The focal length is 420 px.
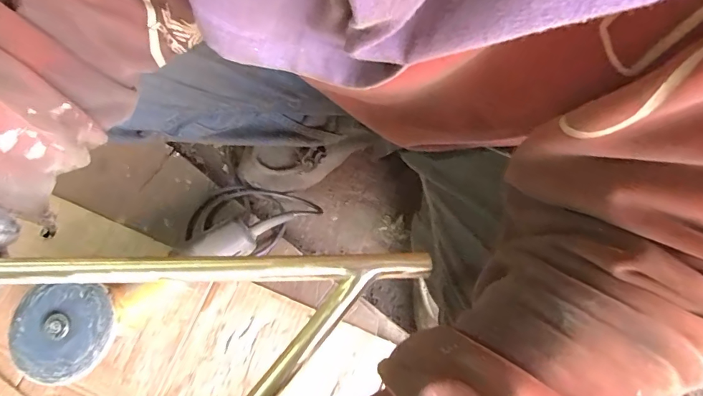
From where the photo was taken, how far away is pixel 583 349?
0.654 feet

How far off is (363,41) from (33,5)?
0.219 metres

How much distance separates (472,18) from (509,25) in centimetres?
1.7

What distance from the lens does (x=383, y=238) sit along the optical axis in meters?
0.639

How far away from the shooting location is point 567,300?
213 millimetres

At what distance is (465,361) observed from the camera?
0.207 m

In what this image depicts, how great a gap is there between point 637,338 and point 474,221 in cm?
16.0

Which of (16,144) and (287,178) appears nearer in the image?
(16,144)

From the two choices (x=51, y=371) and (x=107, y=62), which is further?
(x=51, y=371)

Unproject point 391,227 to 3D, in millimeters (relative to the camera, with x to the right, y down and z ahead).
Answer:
(60, 46, 644)

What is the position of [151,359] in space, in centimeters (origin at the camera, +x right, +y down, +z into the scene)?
(-26.7, 21.4, 54.1)

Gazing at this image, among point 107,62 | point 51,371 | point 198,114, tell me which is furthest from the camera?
point 51,371

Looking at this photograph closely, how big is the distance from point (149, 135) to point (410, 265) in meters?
0.281

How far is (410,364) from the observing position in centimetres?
22.3

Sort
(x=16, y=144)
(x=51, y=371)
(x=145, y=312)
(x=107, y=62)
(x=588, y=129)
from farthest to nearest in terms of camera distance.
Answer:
(x=145, y=312) > (x=51, y=371) > (x=107, y=62) > (x=16, y=144) > (x=588, y=129)

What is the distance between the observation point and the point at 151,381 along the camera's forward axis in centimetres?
53.3

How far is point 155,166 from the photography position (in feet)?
2.028

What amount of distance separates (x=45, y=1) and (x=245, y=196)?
14.79 inches

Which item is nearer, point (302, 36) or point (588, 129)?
point (588, 129)

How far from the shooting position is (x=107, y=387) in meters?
0.526

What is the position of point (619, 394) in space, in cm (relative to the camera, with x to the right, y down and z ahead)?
(12.2, 9.0, 19.5)

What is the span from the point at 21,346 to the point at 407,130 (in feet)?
1.602

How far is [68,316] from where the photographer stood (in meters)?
0.465
